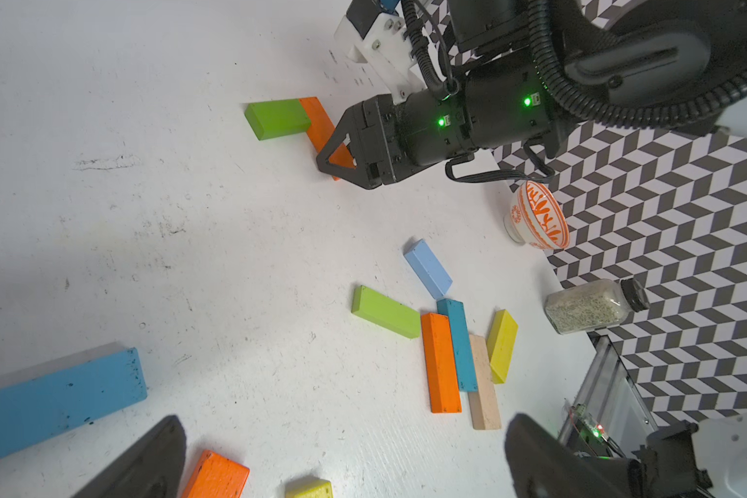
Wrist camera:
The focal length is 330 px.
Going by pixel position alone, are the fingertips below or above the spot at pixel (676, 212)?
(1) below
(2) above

1

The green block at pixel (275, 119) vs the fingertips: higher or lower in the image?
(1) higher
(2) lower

1

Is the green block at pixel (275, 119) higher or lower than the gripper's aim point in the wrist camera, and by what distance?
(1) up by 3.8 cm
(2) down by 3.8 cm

1

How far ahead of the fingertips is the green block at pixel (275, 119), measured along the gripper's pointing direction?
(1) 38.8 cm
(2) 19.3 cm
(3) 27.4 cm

3

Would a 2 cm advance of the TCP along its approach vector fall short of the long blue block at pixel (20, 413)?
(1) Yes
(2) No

1

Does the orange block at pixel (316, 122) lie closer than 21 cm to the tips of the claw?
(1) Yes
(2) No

2

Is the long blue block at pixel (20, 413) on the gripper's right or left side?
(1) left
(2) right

1

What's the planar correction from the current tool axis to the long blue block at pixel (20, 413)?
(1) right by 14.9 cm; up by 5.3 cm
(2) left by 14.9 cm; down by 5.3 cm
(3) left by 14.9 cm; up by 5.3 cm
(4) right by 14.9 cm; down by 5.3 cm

2

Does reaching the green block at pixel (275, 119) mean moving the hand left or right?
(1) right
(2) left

2

